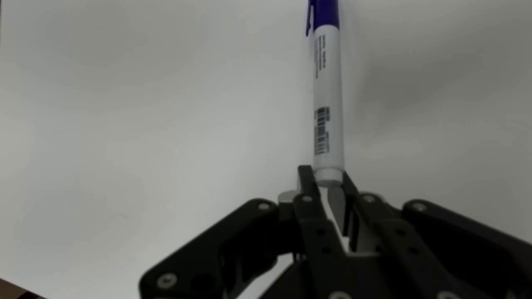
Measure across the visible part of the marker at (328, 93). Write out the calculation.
Actual size ≈ 1.5 cm
Edges: (313, 94), (341, 93)
Size in pixels = √((341 - 313)² + (94 - 93)²) = 28 px
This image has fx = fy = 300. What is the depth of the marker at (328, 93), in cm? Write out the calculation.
Distance from the camera = focal length · actual size / size in pixels = 300 · 1.5 / 28 = 16.1 cm
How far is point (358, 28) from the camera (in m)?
0.206
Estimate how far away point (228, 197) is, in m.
0.251
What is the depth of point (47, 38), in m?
0.245
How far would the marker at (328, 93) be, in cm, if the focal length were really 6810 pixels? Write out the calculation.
Distance from the camera = focal length · actual size / size in pixels = 6810 · 1.5 / 28 = 364.8 cm
